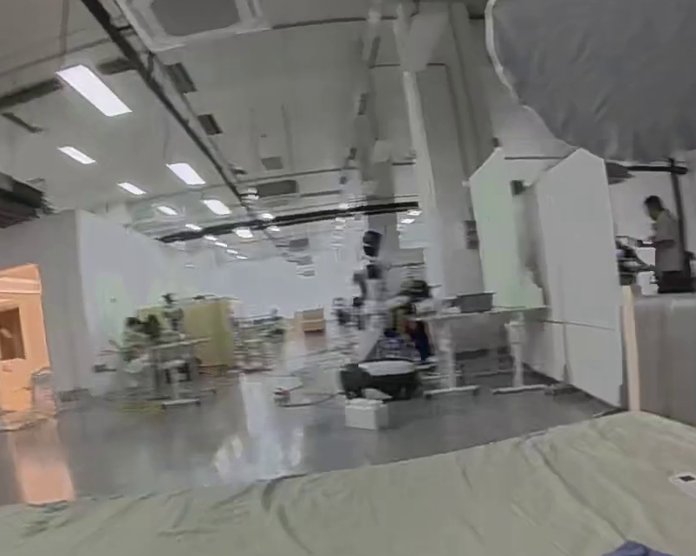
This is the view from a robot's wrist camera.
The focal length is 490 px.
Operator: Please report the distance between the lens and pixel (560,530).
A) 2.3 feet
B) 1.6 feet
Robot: A)
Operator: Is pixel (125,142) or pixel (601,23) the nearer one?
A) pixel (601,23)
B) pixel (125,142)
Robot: A)
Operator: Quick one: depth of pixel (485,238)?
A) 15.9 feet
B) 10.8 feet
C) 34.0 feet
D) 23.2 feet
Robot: A)
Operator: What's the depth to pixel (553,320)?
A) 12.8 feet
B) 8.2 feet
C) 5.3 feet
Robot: A)
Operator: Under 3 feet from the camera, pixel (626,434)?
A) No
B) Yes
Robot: A)
